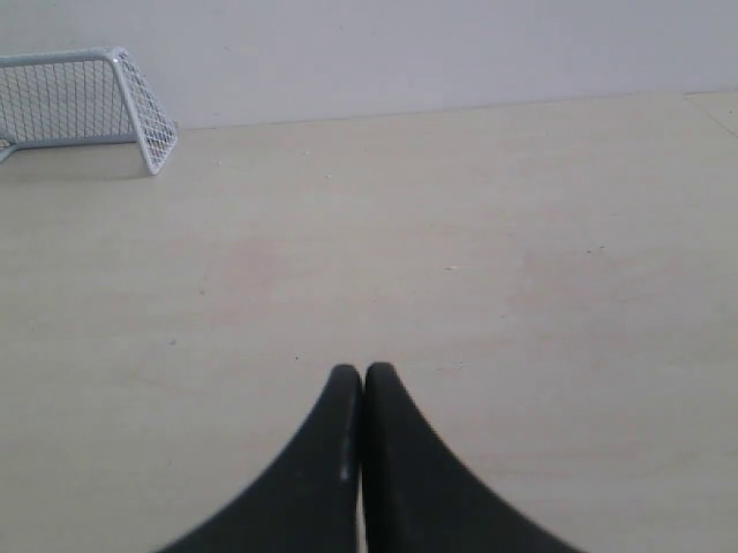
1. From the camera, how far is the goal? Tell me briefly.
The estimated depth of the goal from the camera is 64.6 centimeters.
